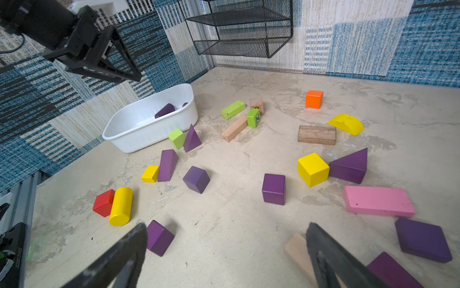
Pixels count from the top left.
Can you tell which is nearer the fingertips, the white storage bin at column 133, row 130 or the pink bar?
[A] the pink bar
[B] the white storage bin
A
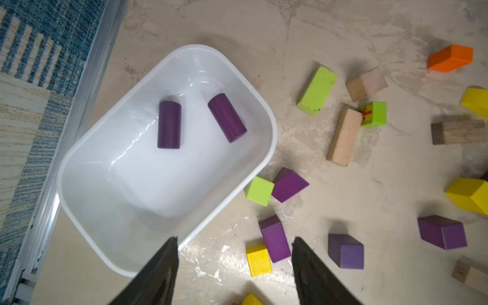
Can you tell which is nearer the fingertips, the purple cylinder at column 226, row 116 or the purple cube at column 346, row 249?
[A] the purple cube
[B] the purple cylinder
B
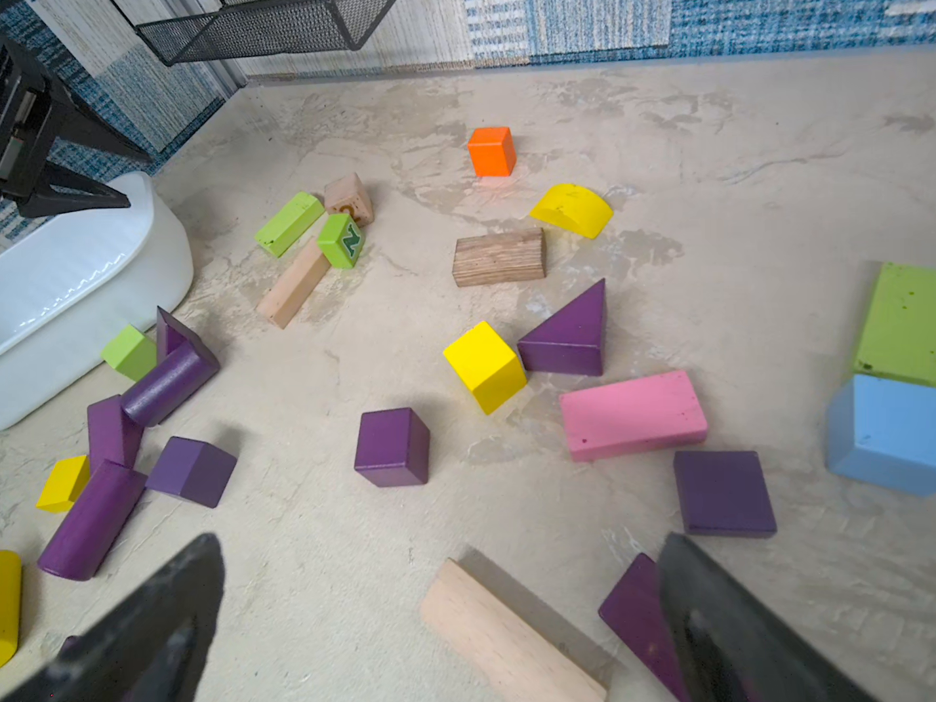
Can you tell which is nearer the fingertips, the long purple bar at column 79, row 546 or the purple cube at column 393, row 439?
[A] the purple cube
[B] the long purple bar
A
